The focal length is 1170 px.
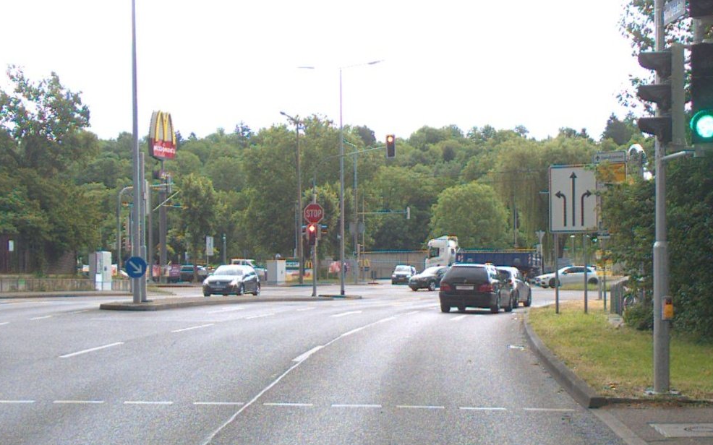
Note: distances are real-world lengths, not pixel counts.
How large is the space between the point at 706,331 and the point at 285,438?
12.5m

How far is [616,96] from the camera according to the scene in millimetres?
21249

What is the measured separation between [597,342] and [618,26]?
545 centimetres

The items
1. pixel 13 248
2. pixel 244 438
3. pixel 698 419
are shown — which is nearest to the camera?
pixel 244 438

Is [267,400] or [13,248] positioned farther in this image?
[13,248]

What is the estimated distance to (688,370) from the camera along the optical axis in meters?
14.4

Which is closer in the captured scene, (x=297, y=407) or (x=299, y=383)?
(x=297, y=407)

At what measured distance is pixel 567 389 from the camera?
1364cm

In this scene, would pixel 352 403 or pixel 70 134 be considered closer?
pixel 352 403

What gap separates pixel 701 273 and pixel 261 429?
10939 mm

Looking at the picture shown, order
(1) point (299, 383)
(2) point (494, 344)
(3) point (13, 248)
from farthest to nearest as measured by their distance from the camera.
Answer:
1. (3) point (13, 248)
2. (2) point (494, 344)
3. (1) point (299, 383)

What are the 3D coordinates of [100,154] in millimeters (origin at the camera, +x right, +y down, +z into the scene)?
(-13002, -3259, 59624)

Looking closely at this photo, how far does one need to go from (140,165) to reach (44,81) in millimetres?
28509

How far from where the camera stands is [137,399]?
39.4ft

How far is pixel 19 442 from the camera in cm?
917

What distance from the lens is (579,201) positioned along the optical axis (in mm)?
28963

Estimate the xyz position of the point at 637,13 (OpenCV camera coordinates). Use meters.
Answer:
(4.96, -3.51, 20.61)

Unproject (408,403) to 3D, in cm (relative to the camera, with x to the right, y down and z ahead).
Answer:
(54, 178, 1200)

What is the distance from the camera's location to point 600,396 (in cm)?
1175

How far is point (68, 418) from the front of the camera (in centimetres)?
1046

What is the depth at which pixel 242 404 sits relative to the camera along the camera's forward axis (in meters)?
11.7

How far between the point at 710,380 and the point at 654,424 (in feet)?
10.2

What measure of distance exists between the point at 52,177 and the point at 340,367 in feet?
147
